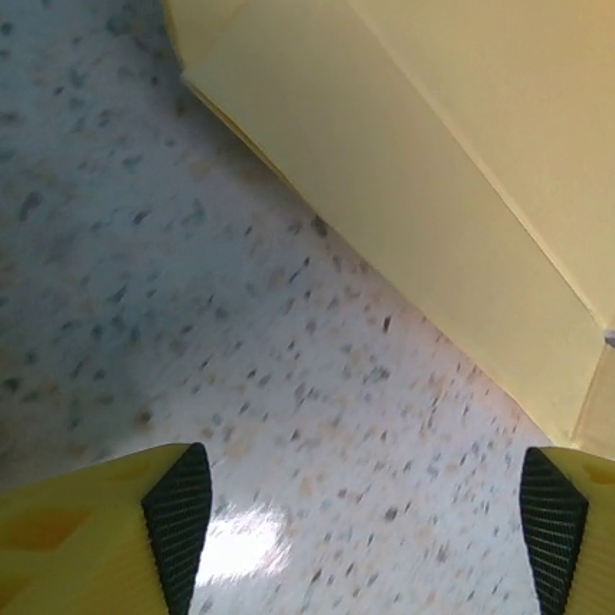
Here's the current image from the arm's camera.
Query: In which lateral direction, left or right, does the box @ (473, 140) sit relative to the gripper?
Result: Hmm, right.
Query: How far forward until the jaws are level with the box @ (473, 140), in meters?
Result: 0.072 meters ahead.
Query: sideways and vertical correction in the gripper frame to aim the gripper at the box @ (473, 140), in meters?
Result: It's 0.026 meters to the right and 0.038 meters up in the gripper's frame.
